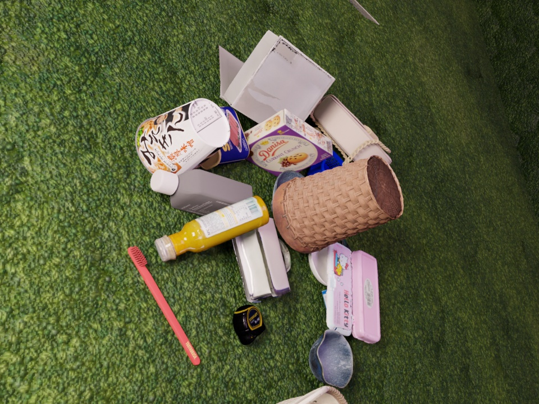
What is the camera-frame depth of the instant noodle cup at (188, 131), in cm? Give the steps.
Edge pixels: (138, 157), (227, 120)
Physical span across the line of sight ≈ 16.2 cm
Apparent span = √((227 - 138)² + (157 - 120)²) = 96 px
Focal length ≈ 520 px
Distance = focal length × physical span / apparent span = 520 × 16.2 / 96 = 87.8 cm
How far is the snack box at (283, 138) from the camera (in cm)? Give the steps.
Edge pixels: (247, 142), (332, 142)
Physical span across the line of sight ≈ 17.3 cm
Apparent span = 332 - 247 = 85 px
Distance = focal length × physical span / apparent span = 520 × 17.3 / 85 = 105.8 cm
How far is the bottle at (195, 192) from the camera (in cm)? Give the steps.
Edge pixels: (156, 170), (250, 197)
Physical span across the line of sight ≈ 16.7 cm
Apparent span = √((250 - 156)² + (197 - 170)²) = 98 px
Distance = focal length × physical span / apparent span = 520 × 16.7 / 98 = 88.6 cm
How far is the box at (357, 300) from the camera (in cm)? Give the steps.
Edge pixels: (360, 250), (364, 341)
Physical span across the line of sight ≈ 19.7 cm
Apparent span = √((364 - 360)² + (341 - 250)²) = 91 px
Distance = focal length × physical span / apparent span = 520 × 19.7 / 91 = 112.6 cm
